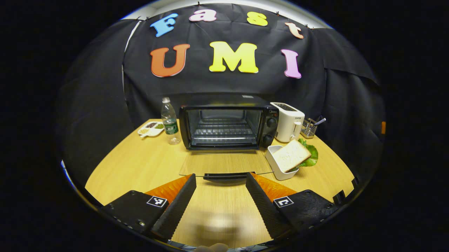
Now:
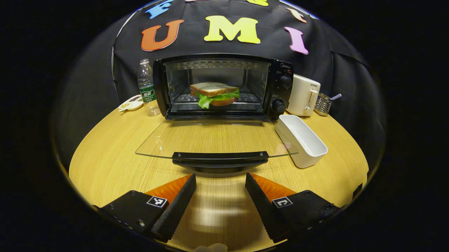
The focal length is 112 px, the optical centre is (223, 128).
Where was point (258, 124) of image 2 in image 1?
[253, 152]
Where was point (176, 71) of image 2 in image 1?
[194, 114]
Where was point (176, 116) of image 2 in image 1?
[195, 147]
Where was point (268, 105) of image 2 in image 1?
[259, 140]
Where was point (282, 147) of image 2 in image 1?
[268, 168]
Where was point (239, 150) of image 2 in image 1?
[239, 171]
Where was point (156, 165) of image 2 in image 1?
hidden
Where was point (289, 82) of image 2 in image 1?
[274, 123]
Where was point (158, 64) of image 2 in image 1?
[182, 110]
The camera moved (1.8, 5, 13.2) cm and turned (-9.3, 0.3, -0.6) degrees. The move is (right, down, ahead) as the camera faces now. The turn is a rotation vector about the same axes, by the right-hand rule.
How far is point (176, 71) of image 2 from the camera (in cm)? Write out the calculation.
In image 1: (194, 114)
Lens distortion: too large to triangulate
Depth ~ 26.0 cm
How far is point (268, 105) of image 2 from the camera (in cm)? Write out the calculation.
In image 1: (259, 140)
Lens distortion: too large to triangulate
Depth ~ 26.2 cm
